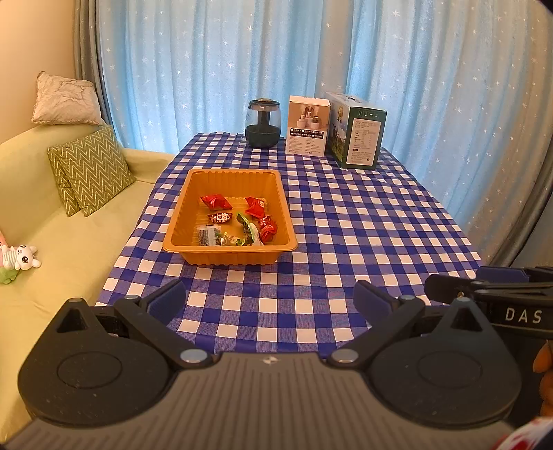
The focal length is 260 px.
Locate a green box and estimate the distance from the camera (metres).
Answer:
[356,132], 0.722 metres

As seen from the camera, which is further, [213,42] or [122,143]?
[122,143]

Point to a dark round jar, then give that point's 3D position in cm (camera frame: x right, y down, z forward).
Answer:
(263, 125), at (-2.3, -32.9, 86.9)

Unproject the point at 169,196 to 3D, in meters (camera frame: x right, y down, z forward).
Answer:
(-0.247, -0.055, 0.606)

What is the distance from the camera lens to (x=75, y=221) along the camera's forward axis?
1.000 meters

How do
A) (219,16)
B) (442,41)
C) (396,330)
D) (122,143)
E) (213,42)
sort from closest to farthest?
(396,330) → (442,41) → (219,16) → (213,42) → (122,143)

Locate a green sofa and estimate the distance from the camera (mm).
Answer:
[69, 242], 889 mm

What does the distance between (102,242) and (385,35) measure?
142.9 cm

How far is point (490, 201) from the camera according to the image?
101.5 cm

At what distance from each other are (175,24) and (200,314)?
1.245 meters

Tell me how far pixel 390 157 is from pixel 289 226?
69.1 centimetres

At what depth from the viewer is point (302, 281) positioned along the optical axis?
0.430m

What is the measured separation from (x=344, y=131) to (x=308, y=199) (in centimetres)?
27.9

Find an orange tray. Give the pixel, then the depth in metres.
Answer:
(180, 225), 0.447 metres

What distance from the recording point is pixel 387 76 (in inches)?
32.99

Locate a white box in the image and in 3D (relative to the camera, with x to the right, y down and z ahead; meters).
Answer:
[308, 126], at (0.125, -0.300, 0.801)

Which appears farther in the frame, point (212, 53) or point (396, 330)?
point (212, 53)

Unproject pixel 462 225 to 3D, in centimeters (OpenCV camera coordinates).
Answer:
(109.6, 3.6, 116.9)

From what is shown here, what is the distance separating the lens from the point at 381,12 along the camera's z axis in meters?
0.706

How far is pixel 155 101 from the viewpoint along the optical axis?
4.012 ft

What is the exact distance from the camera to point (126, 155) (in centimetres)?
127.2

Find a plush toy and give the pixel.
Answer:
(19, 258)

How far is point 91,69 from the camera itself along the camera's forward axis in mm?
1101
